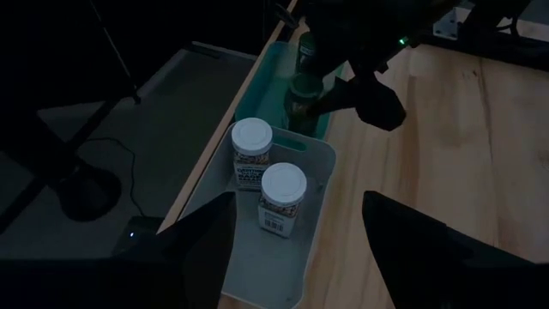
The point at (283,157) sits 0.377 m from the camera.
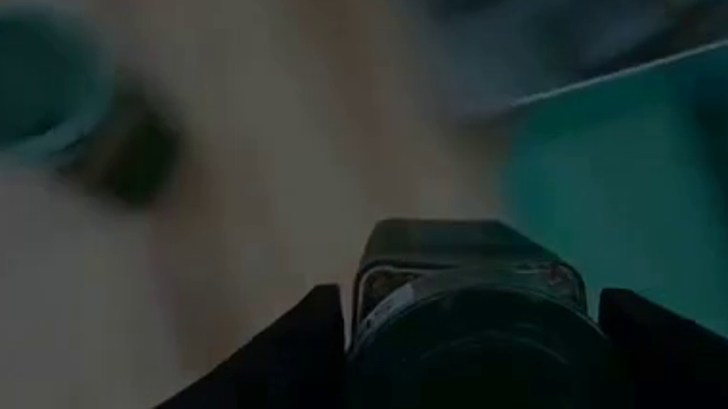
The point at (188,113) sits 0.282 m from the camera.
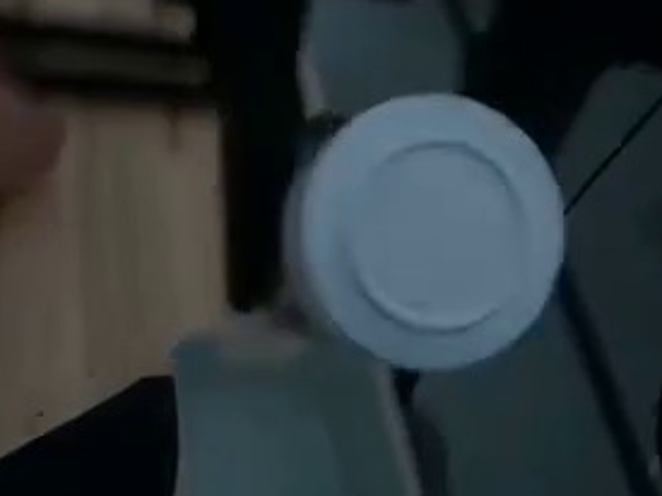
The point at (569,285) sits 1.960 m from the camera.
